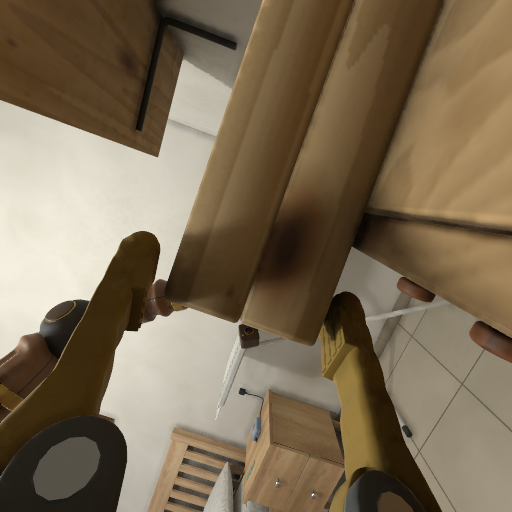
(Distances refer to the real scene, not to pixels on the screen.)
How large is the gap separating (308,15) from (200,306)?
12.7cm

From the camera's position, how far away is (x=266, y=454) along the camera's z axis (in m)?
1.290

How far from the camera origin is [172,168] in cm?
137.0

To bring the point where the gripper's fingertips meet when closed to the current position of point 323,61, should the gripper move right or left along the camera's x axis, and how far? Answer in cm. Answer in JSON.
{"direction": "right", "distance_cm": 3.3}

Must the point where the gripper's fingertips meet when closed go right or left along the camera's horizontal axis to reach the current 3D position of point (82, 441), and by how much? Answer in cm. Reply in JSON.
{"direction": "left", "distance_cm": 2.6}

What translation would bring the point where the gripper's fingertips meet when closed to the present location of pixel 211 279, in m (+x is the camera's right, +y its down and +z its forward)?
(-0.013, -0.006, -0.025)

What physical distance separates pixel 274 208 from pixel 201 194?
0.031m

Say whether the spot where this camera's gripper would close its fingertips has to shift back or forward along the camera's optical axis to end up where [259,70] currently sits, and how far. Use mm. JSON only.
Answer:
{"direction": "back", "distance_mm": 30}

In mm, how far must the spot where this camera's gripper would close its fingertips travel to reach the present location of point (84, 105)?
325

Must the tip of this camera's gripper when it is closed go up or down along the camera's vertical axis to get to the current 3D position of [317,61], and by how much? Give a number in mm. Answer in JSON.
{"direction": "up", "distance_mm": 95}

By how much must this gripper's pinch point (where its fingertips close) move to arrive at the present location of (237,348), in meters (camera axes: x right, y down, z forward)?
(-0.077, 0.399, 1.017)

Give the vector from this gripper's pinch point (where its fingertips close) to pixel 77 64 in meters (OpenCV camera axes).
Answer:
(-0.187, -0.222, 0.142)

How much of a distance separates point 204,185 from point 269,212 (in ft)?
0.096

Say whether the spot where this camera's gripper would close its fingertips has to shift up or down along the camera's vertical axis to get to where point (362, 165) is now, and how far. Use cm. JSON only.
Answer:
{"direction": "up", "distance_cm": 5.4}

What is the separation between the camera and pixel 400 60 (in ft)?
0.345

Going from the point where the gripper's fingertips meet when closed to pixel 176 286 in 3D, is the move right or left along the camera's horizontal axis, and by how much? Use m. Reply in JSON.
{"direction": "left", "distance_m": 0.028}

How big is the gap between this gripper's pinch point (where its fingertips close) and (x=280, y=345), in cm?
155.4

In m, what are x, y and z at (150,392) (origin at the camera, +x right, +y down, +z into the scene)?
(-0.696, 0.900, 1.694)

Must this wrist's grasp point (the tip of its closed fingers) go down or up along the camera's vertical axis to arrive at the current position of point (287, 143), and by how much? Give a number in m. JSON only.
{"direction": "up", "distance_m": 0.063}

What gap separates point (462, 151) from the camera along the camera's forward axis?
6.4cm
